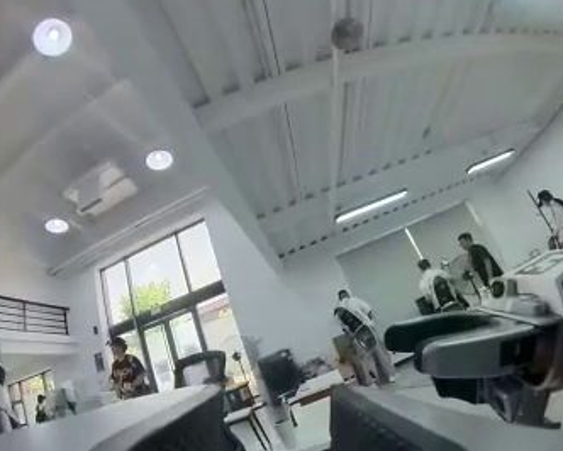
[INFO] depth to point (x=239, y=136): 7.4 feet.
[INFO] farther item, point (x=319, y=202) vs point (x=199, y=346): Point (x=199, y=346).
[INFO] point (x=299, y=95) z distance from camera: 6.1 feet.
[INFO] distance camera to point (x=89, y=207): 15.1 feet.
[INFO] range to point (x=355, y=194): 12.9 feet.
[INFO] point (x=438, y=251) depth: 16.7 feet.
